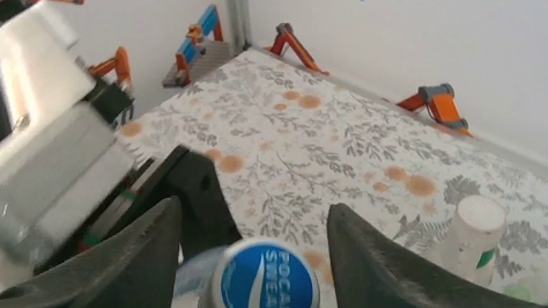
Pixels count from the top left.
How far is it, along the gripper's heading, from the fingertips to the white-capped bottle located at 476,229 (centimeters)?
11.1 centimeters.
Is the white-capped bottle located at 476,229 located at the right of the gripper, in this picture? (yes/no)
Yes.
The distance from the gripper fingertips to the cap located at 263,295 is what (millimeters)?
39 millimeters.
